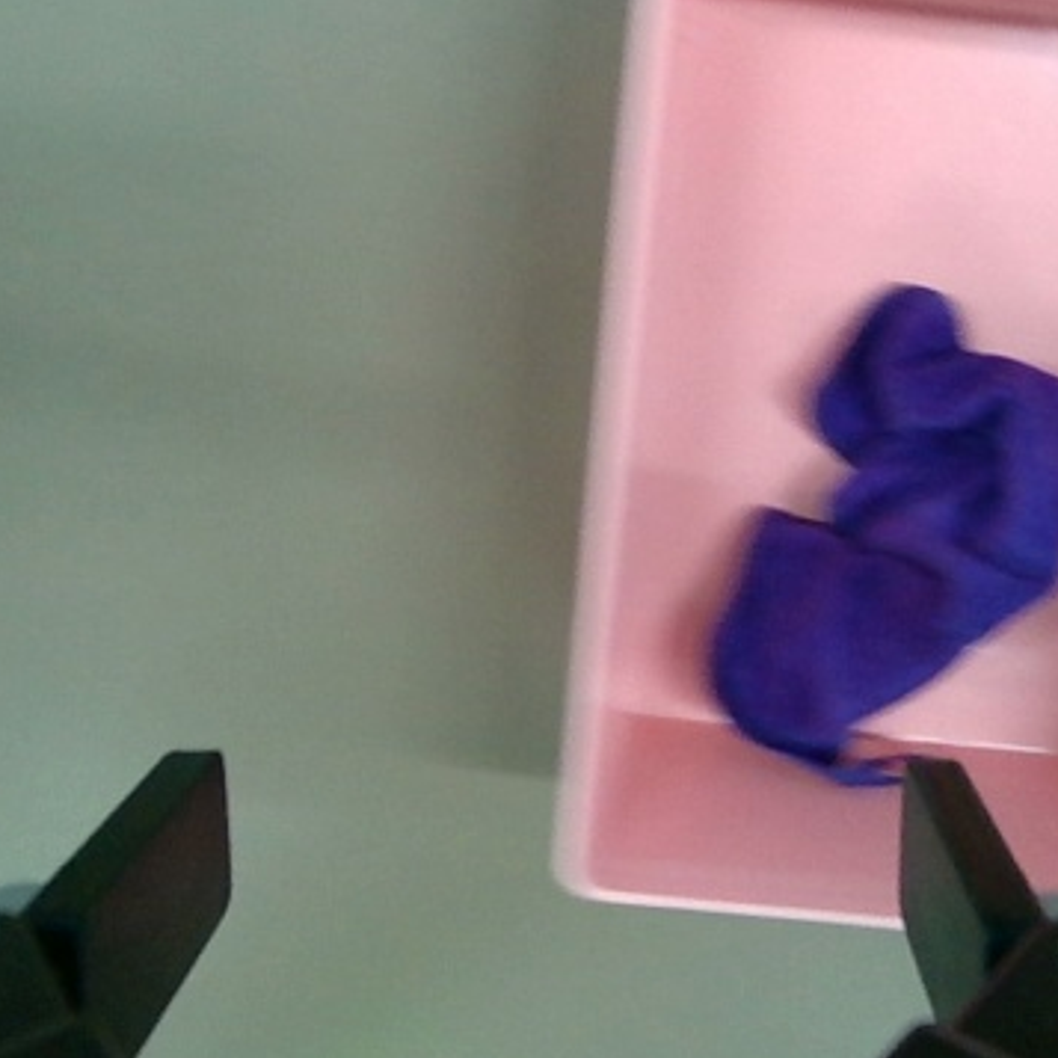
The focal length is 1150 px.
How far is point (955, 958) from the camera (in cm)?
12.2
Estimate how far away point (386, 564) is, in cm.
47.5
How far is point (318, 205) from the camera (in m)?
0.431
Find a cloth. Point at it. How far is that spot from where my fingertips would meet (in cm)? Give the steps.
Where the fingertips would meet: at (577, 783), depth ≈ 16.4 cm
Cloth: at (973, 451), depth ≈ 41.2 cm
Ahead = object depth − fingertip depth = 41.2 − 16.4 = 24.8 cm
Right of the fingertips ≈ 12.6 cm
Down from the fingertips ≈ -2.9 cm
Straight-line distance = √(ahead² + right² + down²) = √(24.8² + 12.6² + (-2.9)²) = 28.0 cm
